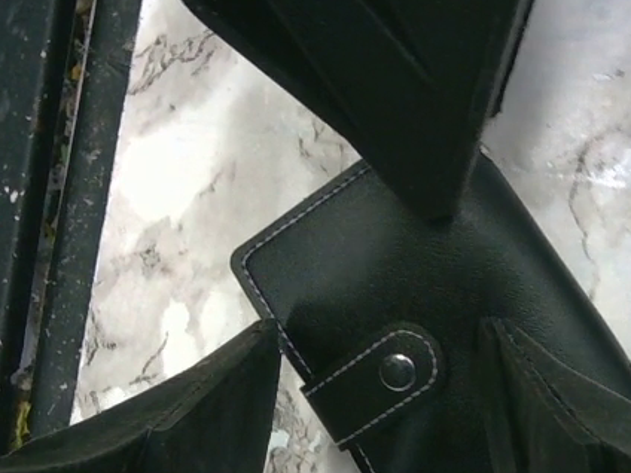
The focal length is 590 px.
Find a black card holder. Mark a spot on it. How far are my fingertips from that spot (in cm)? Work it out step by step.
Where the fingertips would meet: pixel (380, 335), depth ≈ 14.9 cm
Black card holder: pixel (377, 292), depth ≈ 15.3 cm
Ahead = object depth − fingertip depth = 15.3 − 14.9 = 0.4 cm
Right of the fingertips ≈ -0.1 cm
Down from the fingertips ≈ -1.1 cm
Total distance = √(ahead² + right² + down²) = √(0.4² + (-0.1)² + (-1.1)²) = 1.2 cm
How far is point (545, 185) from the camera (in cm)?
17.0
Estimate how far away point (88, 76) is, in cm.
21.3
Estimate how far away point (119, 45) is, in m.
0.210
